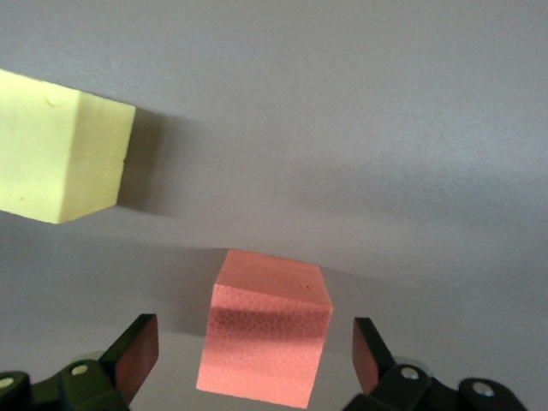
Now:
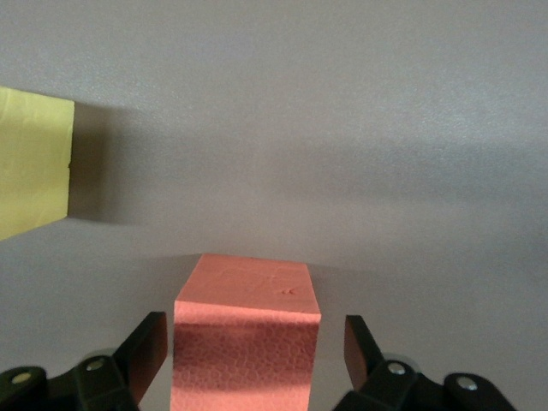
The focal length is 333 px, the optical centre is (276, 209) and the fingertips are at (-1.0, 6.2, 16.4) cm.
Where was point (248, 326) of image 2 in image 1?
[272, 311]
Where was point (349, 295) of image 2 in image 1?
[353, 297]
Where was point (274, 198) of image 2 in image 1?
[296, 206]
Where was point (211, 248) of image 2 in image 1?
[237, 244]
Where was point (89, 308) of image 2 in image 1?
[125, 286]
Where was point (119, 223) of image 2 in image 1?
[160, 215]
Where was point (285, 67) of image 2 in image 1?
[319, 96]
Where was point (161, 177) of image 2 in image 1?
[201, 179]
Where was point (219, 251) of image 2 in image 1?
[244, 247]
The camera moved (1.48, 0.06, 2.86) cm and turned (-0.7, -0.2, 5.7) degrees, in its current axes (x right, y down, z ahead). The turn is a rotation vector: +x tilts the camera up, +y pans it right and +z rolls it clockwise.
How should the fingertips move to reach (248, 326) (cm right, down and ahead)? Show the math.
In image 1: (272, 311)
Lens distortion: small
Without the rotation = (272, 311) rotated by (0.7, 0.2, -5.7) degrees = (283, 306)
Parallax in x = 283 − 248 = 35 px
Pixels from centre = 283 − 276 = 7 px
Depth = (focal length × move right − pixels from centre × move ahead) / parallax = (333 × 1.48 − 7 × 2.86) / 35 = (492.84 − 20.02) / 35 = 472.82 / 35 = 13.5 cm
Right of the camera = (x − centre x) × depth / focal length = (248 − 276) × 13.5 / 333 = -1.1 cm
Down from the camera = (y − centre y) × depth / focal length = (326 − 209) × 13.5 / 333 = 4.7 cm
Offset = (right, down, depth) − fingertips = (-1.1, 4.7, 13.5) − (-1.0, 6.2, 16.4) = (-0.1, -1.5, -2.9) cm
Is that point where the fingertips would close? maybe
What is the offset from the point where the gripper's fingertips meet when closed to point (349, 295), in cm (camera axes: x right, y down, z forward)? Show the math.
In image 1: (353, 297)
Lens distortion: small
Without the rotation = (353, 297) rotated by (0.7, 0.2, -5.7) degrees = (362, 285)
Parallax in x = 362 − 349 = 13 px
Pixels from centre = 362 − 276 = 86 px
Depth = (focal length × move right − pixels from centre × move ahead) / parallax = (333 × 1.48 − 86 × 2.86) / 13 = (492.84 − 245.96) / 13 = 246.88 / 13 = 19.0 cm
Right of the camera = (x − centre x) × depth / focal length = (349 − 276) × 19.0 / 333 = 4.2 cm
Down from the camera = (y − centre y) × depth / focal length = (295 − 209) × 19.0 / 333 = 4.9 cm
Offset = (right, down, depth) − fingertips = (4.2, 4.9, 19.0) − (-1.0, 6.2, 16.4) = (5.2, -1.3, 2.6) cm
Is that point where the fingertips would close? no
